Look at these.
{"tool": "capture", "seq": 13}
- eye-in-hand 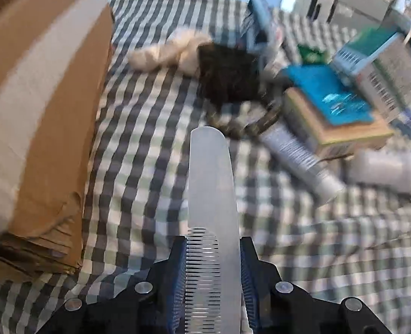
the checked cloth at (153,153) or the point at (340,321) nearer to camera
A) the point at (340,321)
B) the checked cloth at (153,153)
A
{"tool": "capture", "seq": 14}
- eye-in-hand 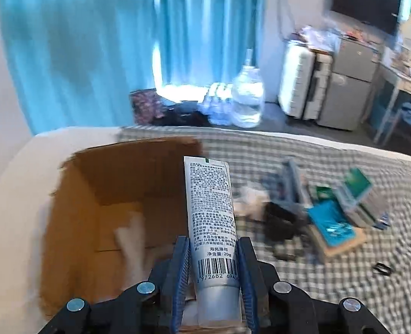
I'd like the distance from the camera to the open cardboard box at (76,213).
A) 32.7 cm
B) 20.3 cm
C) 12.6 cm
A
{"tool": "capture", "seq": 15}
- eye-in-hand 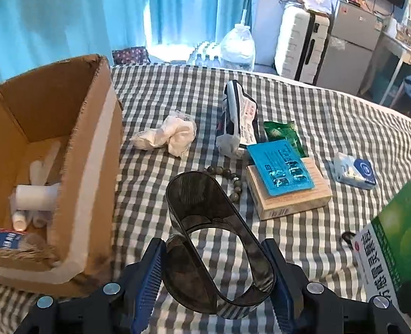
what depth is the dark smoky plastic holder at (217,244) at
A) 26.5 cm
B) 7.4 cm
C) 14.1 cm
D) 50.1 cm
A
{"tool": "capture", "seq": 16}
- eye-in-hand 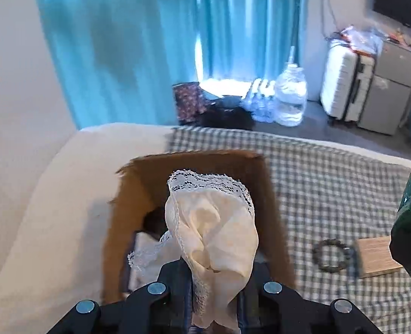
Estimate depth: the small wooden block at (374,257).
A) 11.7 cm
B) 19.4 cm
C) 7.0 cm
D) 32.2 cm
D
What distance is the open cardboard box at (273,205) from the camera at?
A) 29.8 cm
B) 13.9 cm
A
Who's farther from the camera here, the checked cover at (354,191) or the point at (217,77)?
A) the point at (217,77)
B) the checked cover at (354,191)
A
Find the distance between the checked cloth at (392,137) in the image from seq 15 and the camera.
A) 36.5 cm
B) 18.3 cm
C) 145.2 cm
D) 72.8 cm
A
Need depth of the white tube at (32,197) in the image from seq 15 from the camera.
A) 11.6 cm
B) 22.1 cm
B
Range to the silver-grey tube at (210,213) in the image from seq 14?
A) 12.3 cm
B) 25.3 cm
A
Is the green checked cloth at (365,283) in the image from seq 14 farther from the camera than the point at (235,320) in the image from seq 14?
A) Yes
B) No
A
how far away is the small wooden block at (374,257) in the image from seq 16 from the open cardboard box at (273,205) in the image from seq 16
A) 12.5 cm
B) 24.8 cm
B
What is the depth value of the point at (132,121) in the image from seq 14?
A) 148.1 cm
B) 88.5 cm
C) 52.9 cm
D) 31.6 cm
A
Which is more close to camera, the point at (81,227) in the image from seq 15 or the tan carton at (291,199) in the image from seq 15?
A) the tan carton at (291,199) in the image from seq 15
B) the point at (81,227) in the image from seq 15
B
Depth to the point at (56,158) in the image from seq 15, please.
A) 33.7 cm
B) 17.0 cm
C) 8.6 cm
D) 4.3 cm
A
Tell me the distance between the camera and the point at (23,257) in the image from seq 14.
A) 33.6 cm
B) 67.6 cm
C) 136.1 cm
A
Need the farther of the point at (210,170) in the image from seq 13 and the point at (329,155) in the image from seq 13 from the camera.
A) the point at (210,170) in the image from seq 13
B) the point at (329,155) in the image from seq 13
B
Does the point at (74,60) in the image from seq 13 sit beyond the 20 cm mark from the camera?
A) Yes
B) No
B
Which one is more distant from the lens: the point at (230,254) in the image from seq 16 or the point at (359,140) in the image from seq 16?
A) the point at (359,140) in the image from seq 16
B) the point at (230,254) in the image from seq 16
A
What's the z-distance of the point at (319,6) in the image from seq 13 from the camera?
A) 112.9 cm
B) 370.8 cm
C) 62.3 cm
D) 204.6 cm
A
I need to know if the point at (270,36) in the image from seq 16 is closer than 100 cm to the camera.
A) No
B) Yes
A
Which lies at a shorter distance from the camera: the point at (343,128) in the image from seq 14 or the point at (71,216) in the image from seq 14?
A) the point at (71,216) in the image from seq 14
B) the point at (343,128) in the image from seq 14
A
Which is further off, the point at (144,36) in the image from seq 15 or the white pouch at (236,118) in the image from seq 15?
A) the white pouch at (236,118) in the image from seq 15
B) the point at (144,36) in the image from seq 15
B
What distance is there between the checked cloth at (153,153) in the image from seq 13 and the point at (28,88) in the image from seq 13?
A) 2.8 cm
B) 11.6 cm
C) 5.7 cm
B
